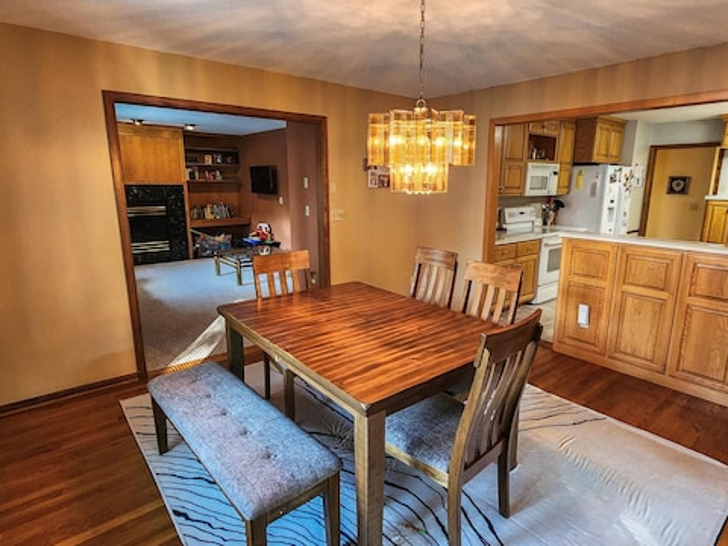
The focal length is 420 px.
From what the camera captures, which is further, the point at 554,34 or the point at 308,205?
the point at 308,205

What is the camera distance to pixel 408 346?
186 cm

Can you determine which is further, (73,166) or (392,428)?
(73,166)

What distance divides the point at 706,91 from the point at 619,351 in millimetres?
1896

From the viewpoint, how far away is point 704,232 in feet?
18.2

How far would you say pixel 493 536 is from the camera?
172 cm

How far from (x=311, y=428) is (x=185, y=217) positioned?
617 cm

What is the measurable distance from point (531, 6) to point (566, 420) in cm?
236

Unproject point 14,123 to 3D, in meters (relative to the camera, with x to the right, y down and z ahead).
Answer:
(-2.07, -0.89, 2.57)

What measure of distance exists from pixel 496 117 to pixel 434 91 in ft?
2.35

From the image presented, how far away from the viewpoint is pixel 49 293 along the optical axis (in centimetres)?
281

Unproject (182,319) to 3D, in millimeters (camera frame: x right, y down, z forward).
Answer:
(-1889, 486, 4455)

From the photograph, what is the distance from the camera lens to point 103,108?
281 cm

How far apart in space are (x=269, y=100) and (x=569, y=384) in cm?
325

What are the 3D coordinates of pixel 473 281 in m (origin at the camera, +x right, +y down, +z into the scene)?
(0.68, 0.05, 2.54)

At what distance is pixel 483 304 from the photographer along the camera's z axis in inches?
97.4

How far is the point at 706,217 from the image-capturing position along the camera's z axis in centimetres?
552

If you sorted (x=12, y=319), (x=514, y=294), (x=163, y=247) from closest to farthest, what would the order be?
(x=514, y=294), (x=12, y=319), (x=163, y=247)

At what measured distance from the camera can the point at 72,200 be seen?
2799 mm

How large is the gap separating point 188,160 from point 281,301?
681 cm

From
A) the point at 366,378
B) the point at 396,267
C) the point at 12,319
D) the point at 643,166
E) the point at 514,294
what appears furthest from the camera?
the point at 643,166

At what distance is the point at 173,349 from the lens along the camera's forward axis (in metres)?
3.68

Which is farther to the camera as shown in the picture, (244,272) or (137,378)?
(244,272)
